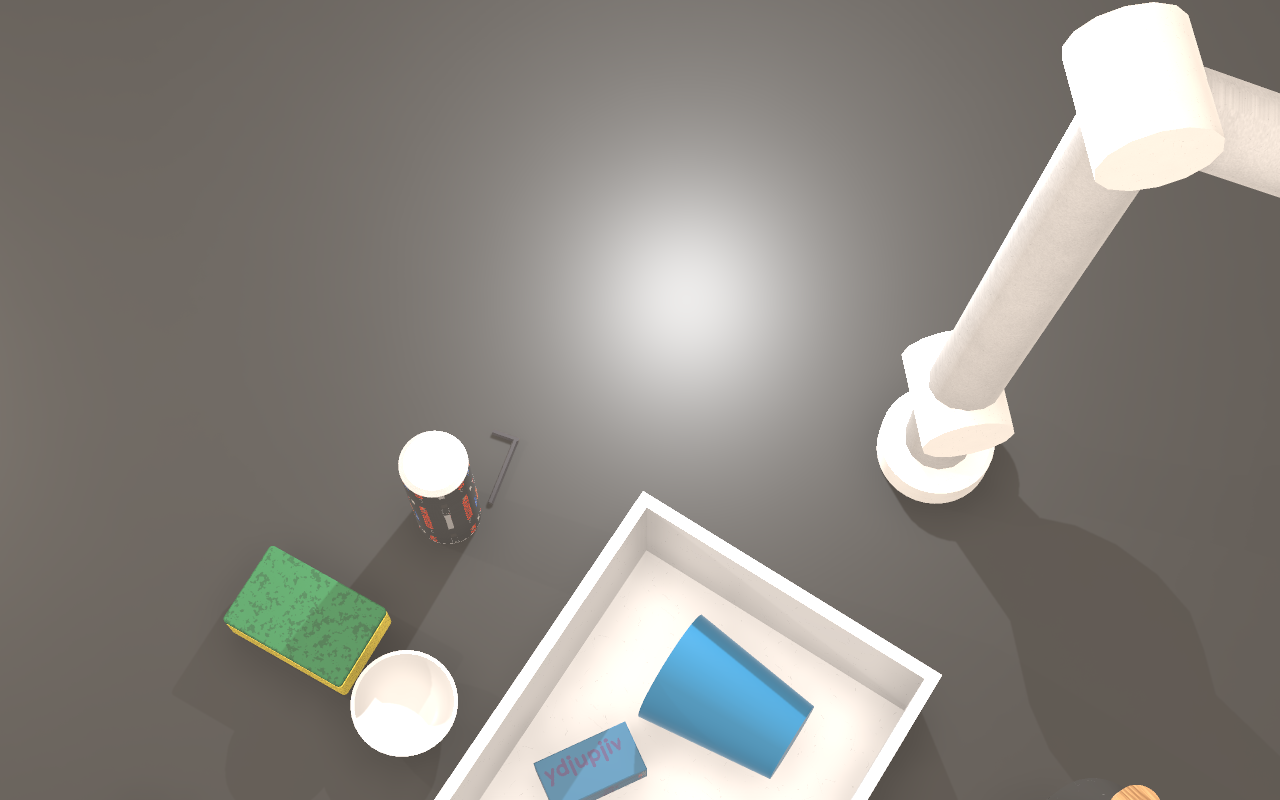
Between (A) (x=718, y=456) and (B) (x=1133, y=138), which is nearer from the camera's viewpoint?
(B) (x=1133, y=138)

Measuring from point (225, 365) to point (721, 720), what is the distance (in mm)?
524

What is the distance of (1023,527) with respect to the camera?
61.74 inches

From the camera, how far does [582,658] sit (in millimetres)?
1527

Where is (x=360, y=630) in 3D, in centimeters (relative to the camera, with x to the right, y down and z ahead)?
(-21.8, 18.0, 150.1)

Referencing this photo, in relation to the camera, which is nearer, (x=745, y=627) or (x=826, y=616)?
(x=826, y=616)

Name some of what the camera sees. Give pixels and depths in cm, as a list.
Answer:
- box (592, 766): 146.3 cm
- cup (725, 700): 143.1 cm

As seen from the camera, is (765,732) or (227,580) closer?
(765,732)

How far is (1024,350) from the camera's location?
132.1cm

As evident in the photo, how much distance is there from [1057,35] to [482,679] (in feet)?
2.528

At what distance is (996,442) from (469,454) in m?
0.431

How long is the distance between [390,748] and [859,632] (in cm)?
37.5

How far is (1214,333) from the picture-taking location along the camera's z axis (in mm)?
1628

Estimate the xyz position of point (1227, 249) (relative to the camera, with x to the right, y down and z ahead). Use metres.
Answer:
(0.506, -0.130, 1.655)

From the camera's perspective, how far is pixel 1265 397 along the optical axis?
160.8 centimetres

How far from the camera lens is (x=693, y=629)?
1.450 metres

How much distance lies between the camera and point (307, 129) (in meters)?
1.696

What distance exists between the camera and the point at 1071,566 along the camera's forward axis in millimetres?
1557
